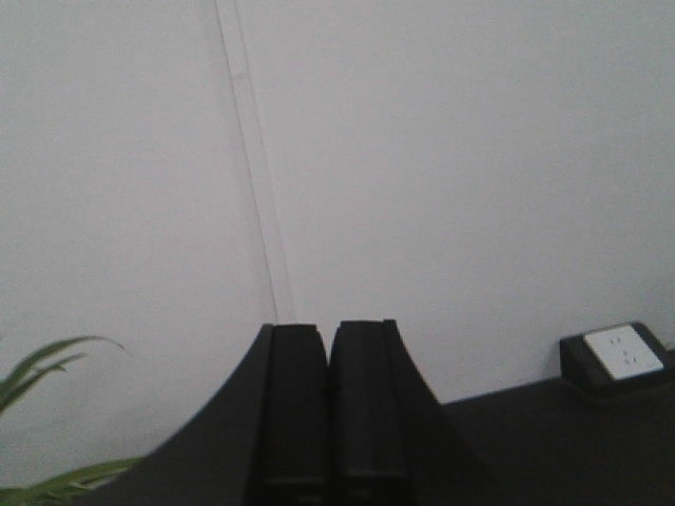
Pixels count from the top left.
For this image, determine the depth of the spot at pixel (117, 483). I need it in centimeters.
That's 6.7cm.

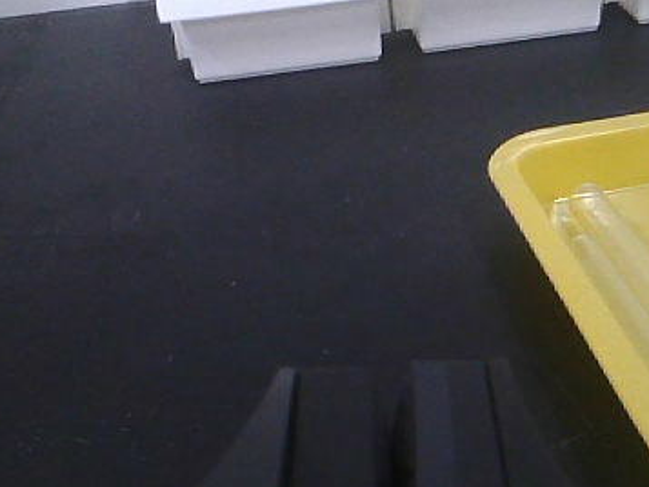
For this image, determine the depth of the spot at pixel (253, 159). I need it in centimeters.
That's 52.3cm.

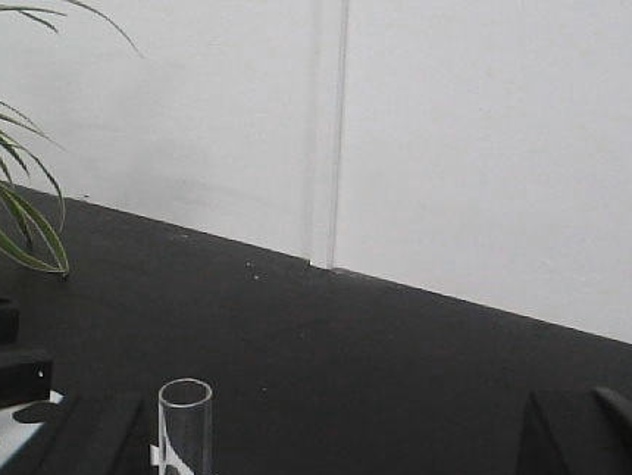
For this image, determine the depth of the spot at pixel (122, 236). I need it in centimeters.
That's 93.2cm.

